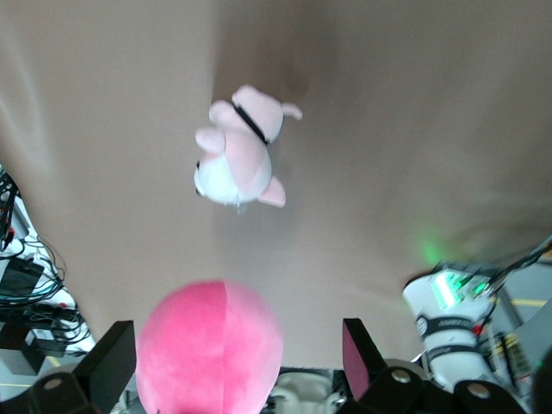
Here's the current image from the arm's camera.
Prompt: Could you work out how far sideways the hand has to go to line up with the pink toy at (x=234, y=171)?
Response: Left 2.3 centimetres

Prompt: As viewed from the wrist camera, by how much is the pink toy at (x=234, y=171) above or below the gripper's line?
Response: Up 5.6 centimetres

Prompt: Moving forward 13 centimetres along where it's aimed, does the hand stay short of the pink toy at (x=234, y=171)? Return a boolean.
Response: True

